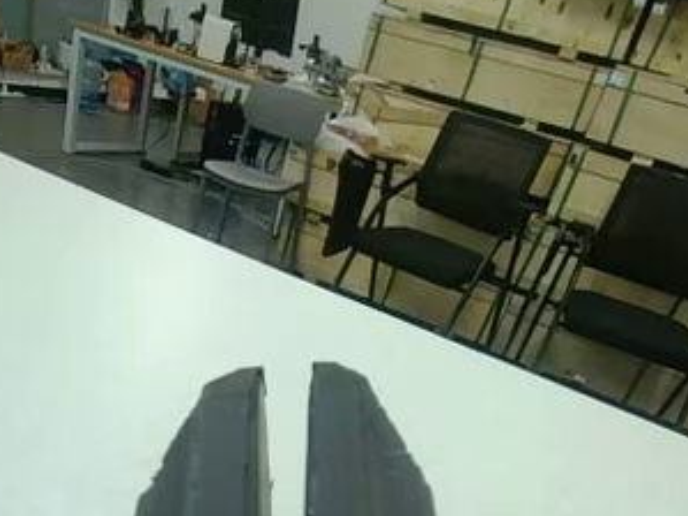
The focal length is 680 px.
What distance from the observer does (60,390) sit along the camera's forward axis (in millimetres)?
397

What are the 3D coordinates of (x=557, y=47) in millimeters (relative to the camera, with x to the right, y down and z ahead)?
(803, -773, 2913)

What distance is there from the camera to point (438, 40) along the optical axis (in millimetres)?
3062

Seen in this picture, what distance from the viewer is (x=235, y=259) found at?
0.729 meters

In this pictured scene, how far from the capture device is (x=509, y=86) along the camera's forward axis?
2.923m

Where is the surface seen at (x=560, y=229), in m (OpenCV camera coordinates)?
(0.775, -0.091, 2.623)

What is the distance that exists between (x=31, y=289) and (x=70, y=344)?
9.1 cm

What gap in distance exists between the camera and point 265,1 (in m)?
4.106

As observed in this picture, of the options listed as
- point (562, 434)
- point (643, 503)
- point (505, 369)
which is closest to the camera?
point (643, 503)

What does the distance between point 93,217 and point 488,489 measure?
0.502 m

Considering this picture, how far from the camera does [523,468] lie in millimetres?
466

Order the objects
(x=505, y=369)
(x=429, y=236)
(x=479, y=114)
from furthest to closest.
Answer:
(x=479, y=114) > (x=429, y=236) > (x=505, y=369)

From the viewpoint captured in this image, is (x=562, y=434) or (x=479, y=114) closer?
(x=562, y=434)

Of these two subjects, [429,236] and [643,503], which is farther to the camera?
[429,236]

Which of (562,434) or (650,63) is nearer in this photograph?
(562,434)

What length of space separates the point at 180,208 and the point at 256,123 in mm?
695

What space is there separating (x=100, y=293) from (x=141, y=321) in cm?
5.5

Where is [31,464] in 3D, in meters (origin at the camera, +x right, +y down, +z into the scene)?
(-0.160, 0.102, 0.324)

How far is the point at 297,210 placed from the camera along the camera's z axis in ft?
9.541

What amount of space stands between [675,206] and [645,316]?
372mm

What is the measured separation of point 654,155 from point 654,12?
509 mm

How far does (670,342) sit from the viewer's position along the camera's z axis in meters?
2.278

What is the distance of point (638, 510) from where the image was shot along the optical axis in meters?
0.456
